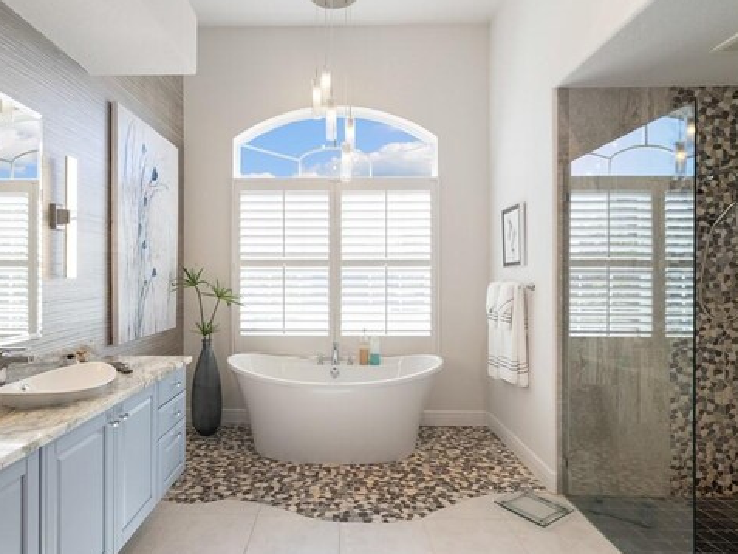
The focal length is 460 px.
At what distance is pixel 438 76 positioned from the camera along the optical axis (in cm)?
418

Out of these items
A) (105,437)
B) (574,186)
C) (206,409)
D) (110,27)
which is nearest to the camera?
(105,437)

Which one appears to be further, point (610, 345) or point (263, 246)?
point (263, 246)

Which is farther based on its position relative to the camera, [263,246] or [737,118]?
[263,246]

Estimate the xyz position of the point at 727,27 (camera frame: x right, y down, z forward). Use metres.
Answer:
(1.61, -1.12, 2.22)

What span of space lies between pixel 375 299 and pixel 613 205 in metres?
2.10

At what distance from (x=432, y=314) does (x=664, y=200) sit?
2219 mm

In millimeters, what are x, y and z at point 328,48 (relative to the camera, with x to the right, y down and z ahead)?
(-370, -2025, 4123)

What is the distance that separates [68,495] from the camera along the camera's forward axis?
1.49 m

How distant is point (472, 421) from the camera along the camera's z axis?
13.5ft

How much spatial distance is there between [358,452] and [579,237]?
2.00 meters

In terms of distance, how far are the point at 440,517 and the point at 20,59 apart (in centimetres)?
316

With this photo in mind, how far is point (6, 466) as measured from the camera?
122 centimetres

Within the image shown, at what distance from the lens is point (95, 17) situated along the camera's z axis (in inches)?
82.8

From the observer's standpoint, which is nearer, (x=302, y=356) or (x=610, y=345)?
(x=610, y=345)

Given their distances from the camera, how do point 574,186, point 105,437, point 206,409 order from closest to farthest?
point 105,437
point 574,186
point 206,409

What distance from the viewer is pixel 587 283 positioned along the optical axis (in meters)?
2.67

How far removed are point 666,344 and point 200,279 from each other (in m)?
3.42

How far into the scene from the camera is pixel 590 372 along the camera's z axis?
2.65 meters

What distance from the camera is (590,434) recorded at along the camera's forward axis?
8.67 feet

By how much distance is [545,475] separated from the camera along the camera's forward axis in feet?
9.70

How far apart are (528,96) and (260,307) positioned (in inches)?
105

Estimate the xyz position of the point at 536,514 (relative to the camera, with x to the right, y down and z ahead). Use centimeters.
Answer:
(93, 133, 256)
